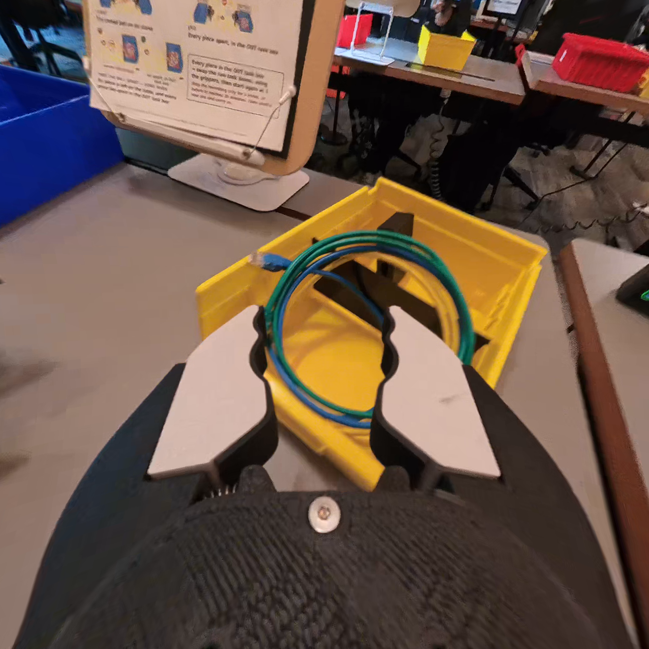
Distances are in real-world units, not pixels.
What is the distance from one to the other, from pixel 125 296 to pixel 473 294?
43.3 centimetres

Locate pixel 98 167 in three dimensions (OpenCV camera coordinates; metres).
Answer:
(-0.388, -0.270, 0.469)

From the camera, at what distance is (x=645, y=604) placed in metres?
0.200

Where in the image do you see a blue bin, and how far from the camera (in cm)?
[45, 147], 38.5 cm

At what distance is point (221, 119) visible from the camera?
0.352m

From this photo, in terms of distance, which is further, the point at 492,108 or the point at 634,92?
the point at 492,108

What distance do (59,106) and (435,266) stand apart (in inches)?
21.75

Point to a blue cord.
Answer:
(296, 390)

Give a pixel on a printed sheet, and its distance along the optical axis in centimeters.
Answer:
(196,70), 34.0 centimeters

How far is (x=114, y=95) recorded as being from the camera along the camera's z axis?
1.209ft

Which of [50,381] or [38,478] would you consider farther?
[50,381]

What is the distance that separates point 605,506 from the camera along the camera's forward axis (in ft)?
0.780

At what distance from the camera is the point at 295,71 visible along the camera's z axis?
319mm

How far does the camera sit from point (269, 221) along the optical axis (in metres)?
0.444

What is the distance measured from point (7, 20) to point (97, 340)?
363.1cm

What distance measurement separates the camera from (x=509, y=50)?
234.8 cm

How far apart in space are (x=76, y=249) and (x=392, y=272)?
41.3cm

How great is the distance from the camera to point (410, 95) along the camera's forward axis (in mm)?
1292

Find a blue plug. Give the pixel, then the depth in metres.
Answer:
(270, 261), 0.235 metres

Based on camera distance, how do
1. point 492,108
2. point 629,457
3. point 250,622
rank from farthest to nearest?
point 492,108 > point 629,457 > point 250,622

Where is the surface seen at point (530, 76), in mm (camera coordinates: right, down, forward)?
(872, -1051, 1155)
